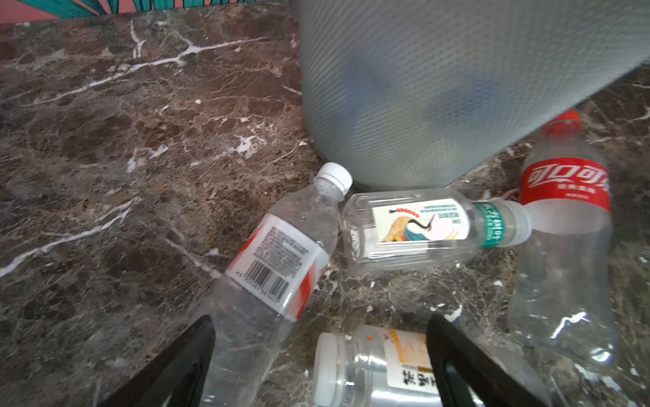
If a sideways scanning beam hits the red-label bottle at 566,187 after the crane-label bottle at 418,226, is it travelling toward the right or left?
Right

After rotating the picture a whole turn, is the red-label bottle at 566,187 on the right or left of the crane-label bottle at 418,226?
Right

